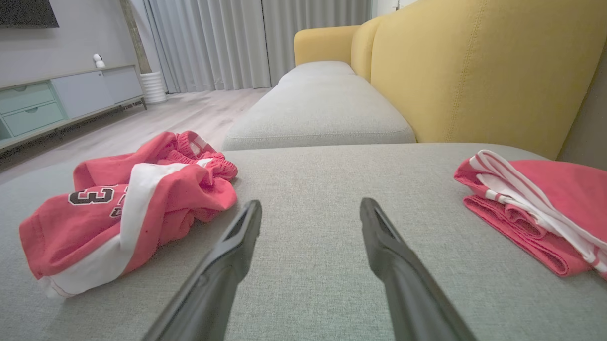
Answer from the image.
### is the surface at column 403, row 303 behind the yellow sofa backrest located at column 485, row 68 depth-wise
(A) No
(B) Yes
(A) No

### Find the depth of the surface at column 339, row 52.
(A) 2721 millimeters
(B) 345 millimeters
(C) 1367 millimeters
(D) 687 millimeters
(A) 2721 millimeters

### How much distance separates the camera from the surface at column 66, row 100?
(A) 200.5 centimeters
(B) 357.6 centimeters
(A) 200.5 centimeters

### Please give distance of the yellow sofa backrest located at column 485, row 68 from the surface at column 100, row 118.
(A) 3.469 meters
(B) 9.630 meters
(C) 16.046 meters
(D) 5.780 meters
(A) 3.469 meters

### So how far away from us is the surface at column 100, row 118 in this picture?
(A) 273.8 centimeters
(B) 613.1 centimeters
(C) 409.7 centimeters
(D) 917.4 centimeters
(A) 273.8 centimeters

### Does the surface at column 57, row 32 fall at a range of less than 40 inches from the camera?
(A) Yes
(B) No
(B) No

